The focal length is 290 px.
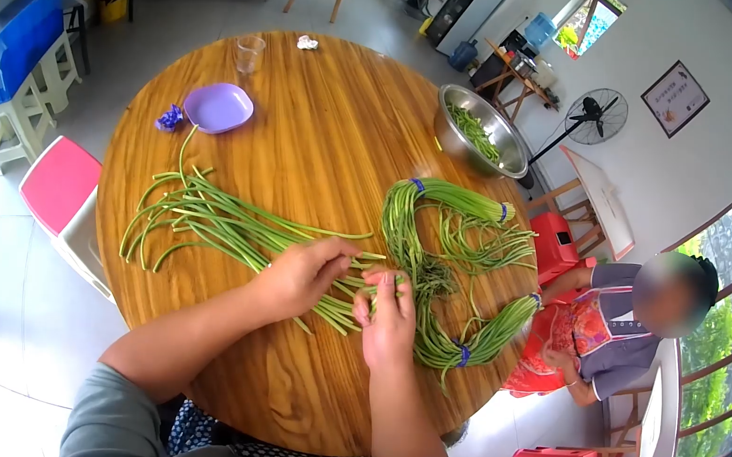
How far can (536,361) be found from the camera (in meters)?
0.81

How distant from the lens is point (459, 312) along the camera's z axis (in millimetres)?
528

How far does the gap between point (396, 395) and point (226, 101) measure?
1.892 ft

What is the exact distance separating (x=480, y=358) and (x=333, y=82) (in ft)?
2.34

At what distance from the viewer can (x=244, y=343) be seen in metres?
0.34

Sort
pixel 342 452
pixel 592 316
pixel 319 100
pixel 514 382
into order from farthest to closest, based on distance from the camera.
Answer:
pixel 514 382 → pixel 592 316 → pixel 319 100 → pixel 342 452

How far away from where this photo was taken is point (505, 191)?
32.52 inches

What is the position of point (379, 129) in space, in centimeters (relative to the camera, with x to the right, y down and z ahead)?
(3.3, -23.5, 66.4)

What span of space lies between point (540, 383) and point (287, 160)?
1.03 meters

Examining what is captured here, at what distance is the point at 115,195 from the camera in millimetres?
330

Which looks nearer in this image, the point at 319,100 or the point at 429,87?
the point at 319,100

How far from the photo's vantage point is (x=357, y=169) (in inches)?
22.54

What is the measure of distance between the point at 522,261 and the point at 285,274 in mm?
657

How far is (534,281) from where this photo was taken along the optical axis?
0.71 m

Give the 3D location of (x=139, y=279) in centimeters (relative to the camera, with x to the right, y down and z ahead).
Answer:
(-31.2, 7.2, 30.6)

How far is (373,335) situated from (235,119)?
442 mm

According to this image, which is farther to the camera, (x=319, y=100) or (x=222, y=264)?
(x=319, y=100)

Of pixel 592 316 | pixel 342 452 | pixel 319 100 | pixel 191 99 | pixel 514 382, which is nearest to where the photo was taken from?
pixel 342 452

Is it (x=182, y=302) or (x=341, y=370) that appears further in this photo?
(x=341, y=370)

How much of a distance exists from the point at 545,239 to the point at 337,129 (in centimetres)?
126.9

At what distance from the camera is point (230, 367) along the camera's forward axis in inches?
12.66

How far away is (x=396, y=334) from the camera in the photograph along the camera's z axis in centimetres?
32.3

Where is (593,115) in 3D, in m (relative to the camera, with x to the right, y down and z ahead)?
(2.167, -1.060, 1.961)
